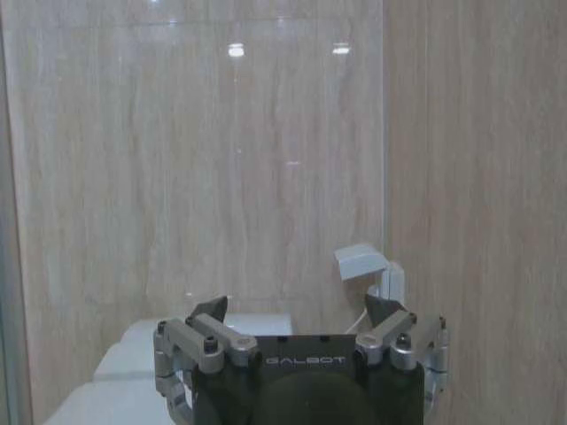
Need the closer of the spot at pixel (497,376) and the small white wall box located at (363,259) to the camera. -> The spot at pixel (497,376)
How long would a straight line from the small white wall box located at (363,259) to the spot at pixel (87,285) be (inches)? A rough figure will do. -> 29 inches
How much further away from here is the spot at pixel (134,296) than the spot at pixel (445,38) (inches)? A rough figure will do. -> 12 inches
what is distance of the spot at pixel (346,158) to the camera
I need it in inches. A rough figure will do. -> 30 inches
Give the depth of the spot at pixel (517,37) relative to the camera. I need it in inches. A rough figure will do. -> 13 inches
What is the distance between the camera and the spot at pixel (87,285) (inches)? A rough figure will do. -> 31 inches
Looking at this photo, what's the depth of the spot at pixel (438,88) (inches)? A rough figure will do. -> 20 inches
